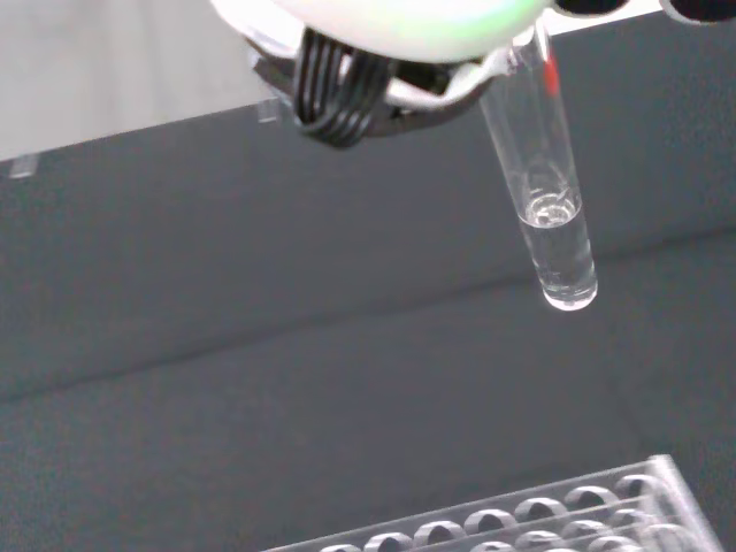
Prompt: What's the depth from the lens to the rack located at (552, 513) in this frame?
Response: approximately 0.344 metres

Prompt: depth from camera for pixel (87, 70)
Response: approximately 0.826 metres

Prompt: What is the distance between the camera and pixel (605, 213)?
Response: approximately 0.565 metres

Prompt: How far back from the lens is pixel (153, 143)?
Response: approximately 0.730 metres

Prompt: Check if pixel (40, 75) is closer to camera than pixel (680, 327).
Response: no

